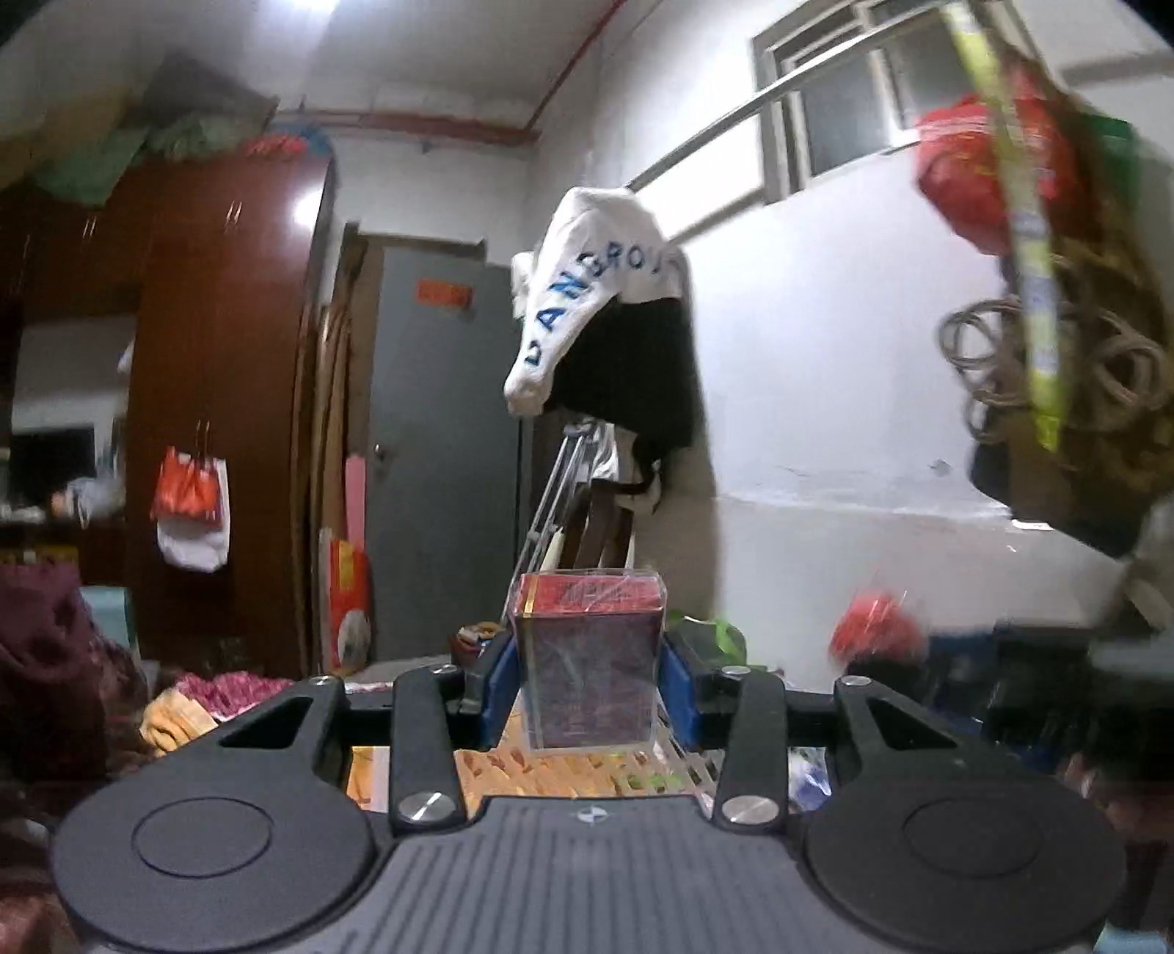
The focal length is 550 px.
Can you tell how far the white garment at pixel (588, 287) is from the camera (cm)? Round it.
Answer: 113 cm, roughly.
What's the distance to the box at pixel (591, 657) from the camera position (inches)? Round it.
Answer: About 6 in.
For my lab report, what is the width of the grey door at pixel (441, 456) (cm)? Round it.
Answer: Roughly 75 cm.
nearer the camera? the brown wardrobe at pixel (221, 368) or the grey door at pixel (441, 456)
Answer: The brown wardrobe is closest.
